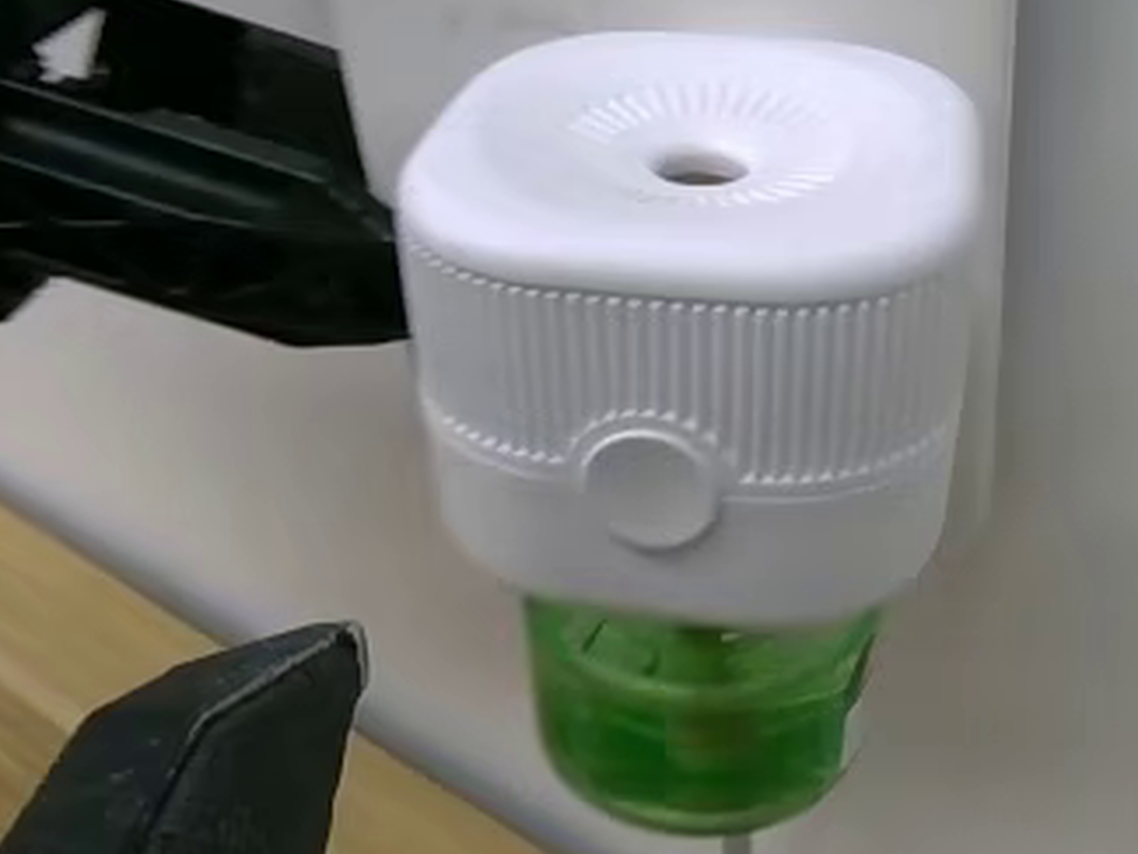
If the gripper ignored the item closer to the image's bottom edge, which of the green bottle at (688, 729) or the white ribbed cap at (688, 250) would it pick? the white ribbed cap
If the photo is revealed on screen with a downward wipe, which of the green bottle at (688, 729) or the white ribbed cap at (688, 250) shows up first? the white ribbed cap
